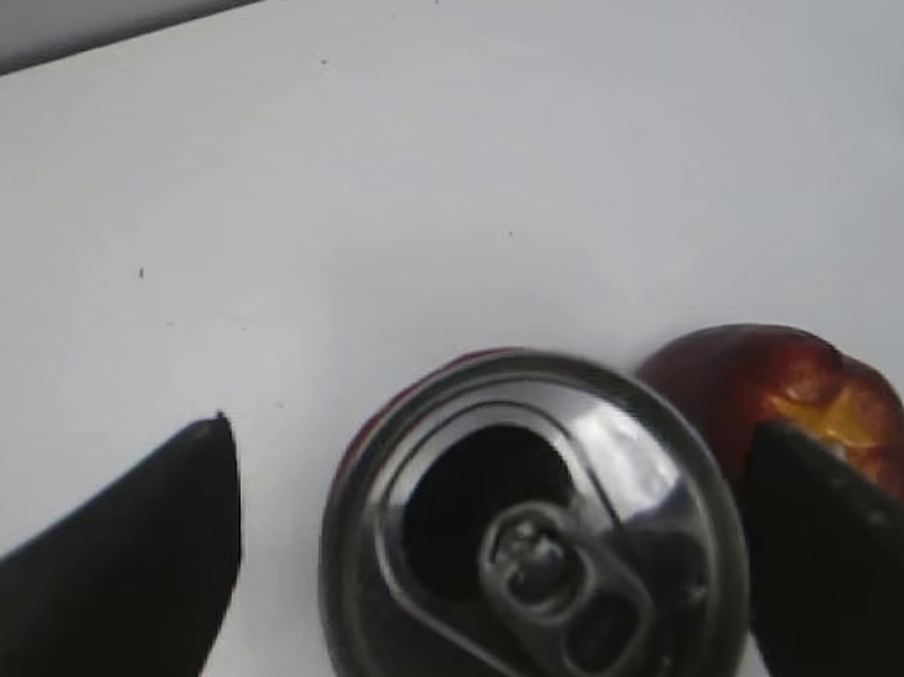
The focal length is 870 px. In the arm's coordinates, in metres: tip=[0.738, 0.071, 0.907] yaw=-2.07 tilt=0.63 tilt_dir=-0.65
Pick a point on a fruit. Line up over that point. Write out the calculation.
Fruit: pixel (733, 377)
Going straight down, the gripper lands at: (483, 481)
Offset right in the image: about 0.067 m
Offset up in the image: about 0.024 m
Image right, in the arm's axes = (cos(yaw), sin(yaw)) = (cos(-2.07), sin(-2.07)) = (-0.479, -0.878)
Image up, in the arm's axes = (-sin(yaw), cos(yaw)) = (0.878, -0.479)
Move = offset right * image right + offset up * image up = 0.067 * (-0.479, -0.878) + 0.024 * (0.878, -0.479) = (-0.011, -0.070) m
Goal = tip + move = (0.738, 0.071) + (-0.011, -0.070) = (0.727, 0.001) m
Length of the move = sqrt((-0.011)^2 + (-0.070)^2) = 0.071 m
Lined up to begin with (within 0.02 m)? 0.071 >= 0.02, so no
